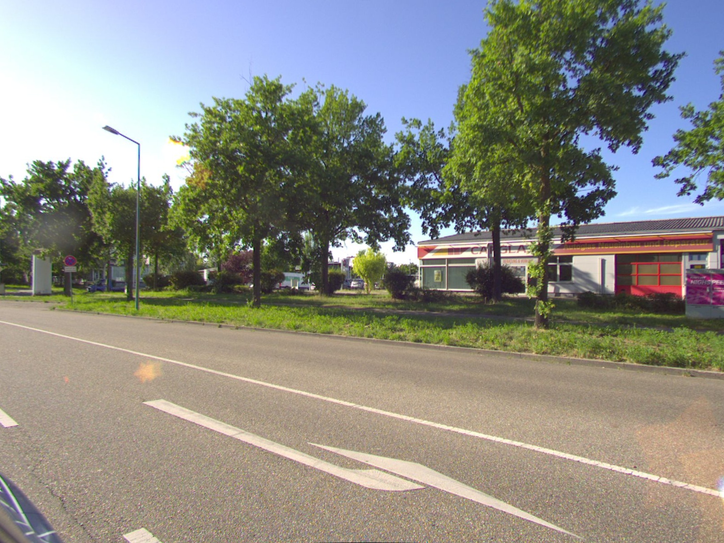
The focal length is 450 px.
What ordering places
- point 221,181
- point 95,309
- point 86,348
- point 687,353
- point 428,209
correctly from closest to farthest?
point 687,353
point 86,348
point 221,181
point 428,209
point 95,309

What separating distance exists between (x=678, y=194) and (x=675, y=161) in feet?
8.24

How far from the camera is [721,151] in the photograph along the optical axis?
51.7 feet

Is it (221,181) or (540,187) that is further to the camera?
(221,181)

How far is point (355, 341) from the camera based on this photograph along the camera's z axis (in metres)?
12.7

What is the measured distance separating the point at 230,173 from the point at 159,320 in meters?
7.04

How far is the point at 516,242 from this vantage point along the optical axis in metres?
31.9

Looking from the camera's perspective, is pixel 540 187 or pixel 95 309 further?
pixel 95 309

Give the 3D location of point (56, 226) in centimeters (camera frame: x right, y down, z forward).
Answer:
(-2274, -328, 3395)

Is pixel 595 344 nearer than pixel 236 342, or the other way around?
pixel 595 344

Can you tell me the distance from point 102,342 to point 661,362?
13.0 metres

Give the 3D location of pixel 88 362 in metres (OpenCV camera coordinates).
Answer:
(-5.19, 1.68, 8.67)

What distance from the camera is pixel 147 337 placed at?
43.9 ft

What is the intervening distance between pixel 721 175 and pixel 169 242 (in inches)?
1708

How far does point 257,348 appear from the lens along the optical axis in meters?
10.9

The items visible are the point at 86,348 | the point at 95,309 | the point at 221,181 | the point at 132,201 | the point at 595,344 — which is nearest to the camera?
the point at 595,344

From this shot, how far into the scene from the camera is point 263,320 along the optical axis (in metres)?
16.7

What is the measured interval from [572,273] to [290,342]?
77.0ft

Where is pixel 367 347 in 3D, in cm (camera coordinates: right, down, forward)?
(14, 188, 1147)

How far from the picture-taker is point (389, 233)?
85.8ft

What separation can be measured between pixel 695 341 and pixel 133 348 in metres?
12.3

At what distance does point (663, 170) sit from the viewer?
56.8ft

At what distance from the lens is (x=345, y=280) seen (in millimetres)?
30963
